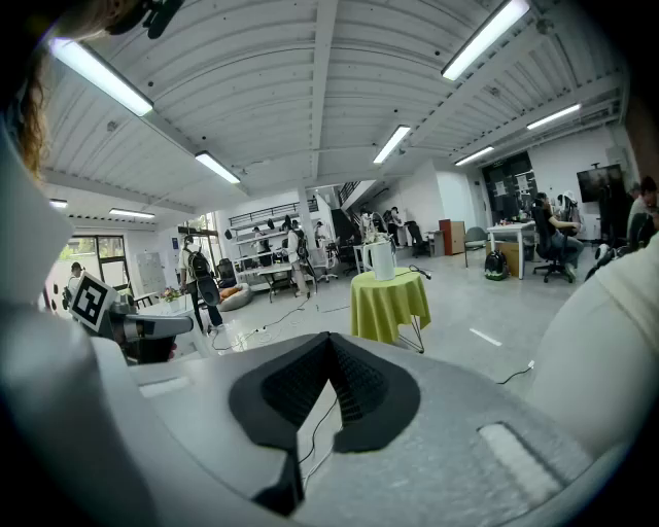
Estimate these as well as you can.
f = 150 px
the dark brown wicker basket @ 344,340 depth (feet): No dark brown wicker basket in view
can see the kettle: YES
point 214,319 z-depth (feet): 7
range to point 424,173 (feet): 12
